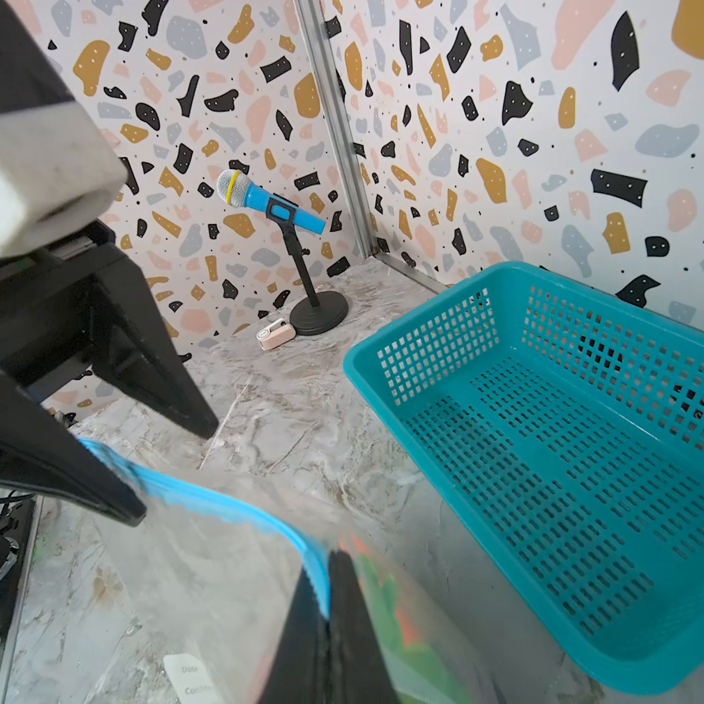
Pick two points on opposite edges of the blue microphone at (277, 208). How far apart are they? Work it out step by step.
Actual size ≈ 17.8 cm
Edge pixels: (218, 179), (322, 231)
Size in the image = √((322 − 218)² + (231 − 179)²) = 116 px
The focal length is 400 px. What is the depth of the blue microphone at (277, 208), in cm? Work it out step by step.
Distance = focal length × actual size ÷ size in the image = 400 × 17.8 ÷ 116 = 61.4 cm
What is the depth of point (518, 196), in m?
0.486
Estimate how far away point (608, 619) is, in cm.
30.2
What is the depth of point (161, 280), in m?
0.768
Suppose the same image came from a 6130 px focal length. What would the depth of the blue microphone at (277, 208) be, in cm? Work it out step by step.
Distance = focal length × actual size ÷ size in the image = 6130 × 17.8 ÷ 116 = 940.6 cm
